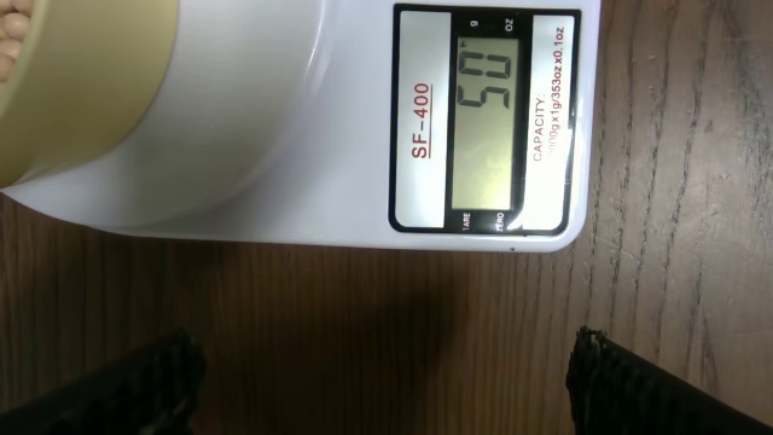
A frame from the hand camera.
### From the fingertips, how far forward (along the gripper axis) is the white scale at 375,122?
About 50 mm.

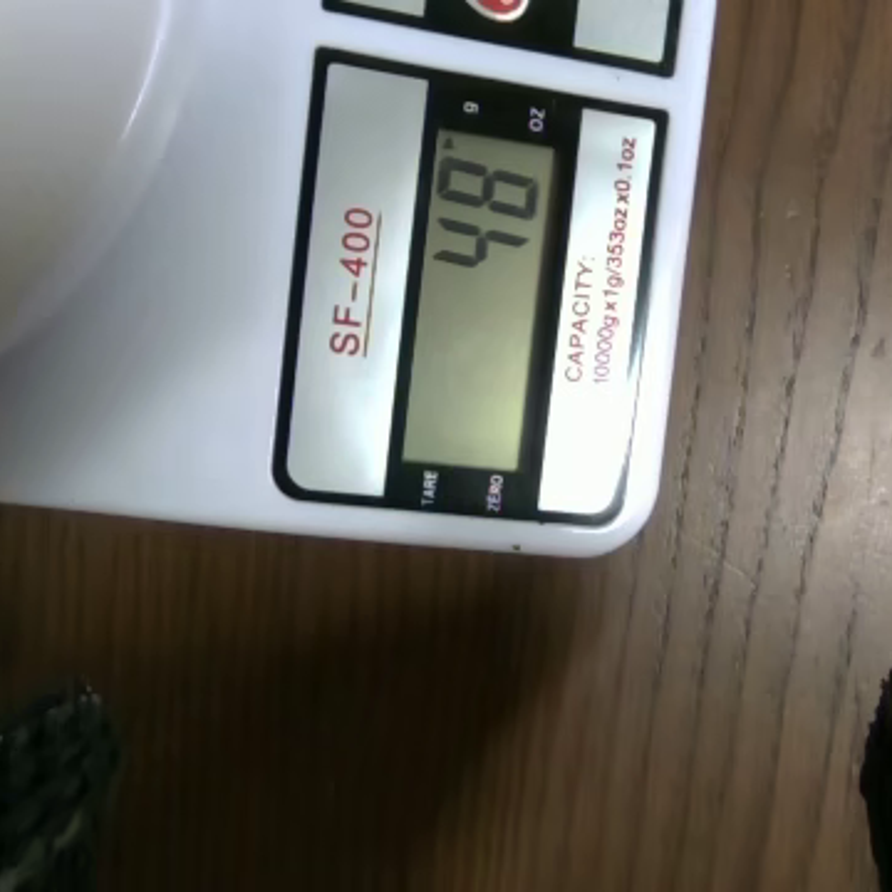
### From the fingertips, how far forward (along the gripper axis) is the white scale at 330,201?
About 55 mm.

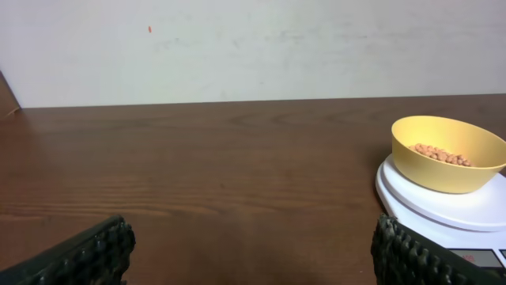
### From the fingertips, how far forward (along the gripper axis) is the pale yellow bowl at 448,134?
About 236 mm.

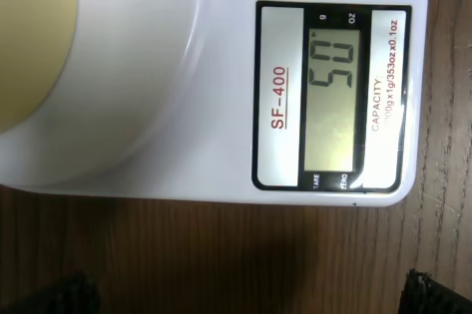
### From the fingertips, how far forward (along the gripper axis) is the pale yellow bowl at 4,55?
About 13 mm.

